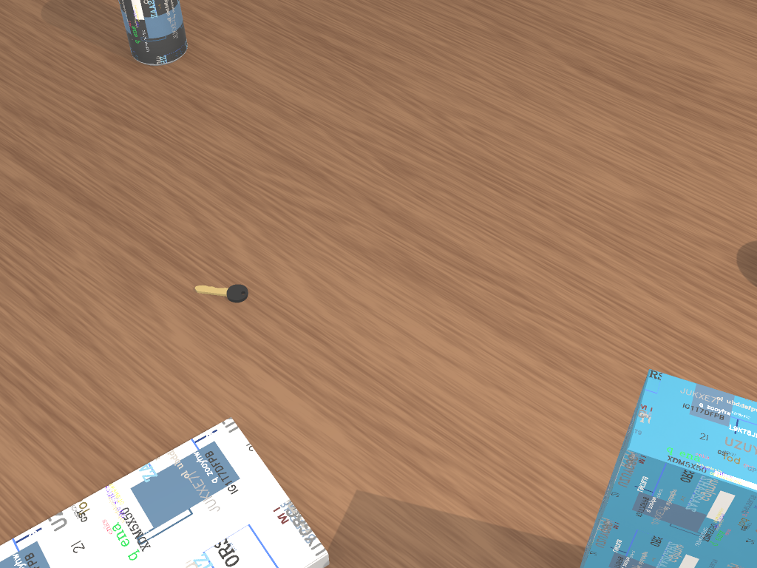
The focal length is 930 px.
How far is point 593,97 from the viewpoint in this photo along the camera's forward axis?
1.038m

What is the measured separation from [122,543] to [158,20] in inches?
23.95

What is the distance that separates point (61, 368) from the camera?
793 millimetres

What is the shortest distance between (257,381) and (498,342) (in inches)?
8.28

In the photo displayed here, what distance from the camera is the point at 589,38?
1.114 metres

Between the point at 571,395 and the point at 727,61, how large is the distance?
1.736ft

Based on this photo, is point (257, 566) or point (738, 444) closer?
point (738, 444)

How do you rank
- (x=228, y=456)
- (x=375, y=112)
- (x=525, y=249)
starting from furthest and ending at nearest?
1. (x=375, y=112)
2. (x=525, y=249)
3. (x=228, y=456)

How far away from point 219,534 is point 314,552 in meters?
0.071

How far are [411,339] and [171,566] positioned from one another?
0.916 feet

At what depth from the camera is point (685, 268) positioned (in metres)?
0.866

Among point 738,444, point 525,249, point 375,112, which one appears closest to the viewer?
point 738,444

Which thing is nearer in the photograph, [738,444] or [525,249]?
[738,444]

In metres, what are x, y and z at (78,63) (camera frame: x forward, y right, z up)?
(1.086, -0.350, 0.257)

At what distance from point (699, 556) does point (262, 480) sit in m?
0.320

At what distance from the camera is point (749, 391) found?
77.3 centimetres

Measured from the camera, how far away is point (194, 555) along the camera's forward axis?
661mm

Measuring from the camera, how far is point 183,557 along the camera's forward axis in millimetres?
660

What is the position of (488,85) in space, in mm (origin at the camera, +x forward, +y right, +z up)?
(1054, 124, 225)

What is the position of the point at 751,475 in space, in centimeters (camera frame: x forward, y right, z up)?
(47.2, 18.9, -9.7)

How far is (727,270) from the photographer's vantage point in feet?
2.834

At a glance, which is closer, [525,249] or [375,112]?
[525,249]

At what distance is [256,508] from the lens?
26.98 inches
